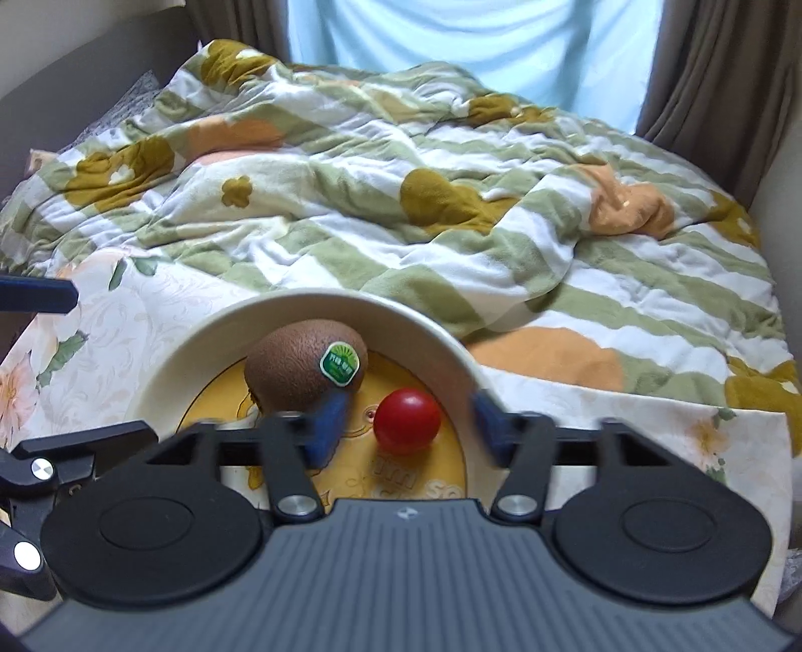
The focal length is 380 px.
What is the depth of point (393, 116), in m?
0.754
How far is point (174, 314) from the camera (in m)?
0.237
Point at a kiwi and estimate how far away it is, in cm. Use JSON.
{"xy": [285, 376], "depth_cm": 16.2}
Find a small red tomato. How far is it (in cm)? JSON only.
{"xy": [407, 415], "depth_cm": 16.3}
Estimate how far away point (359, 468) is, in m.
0.170
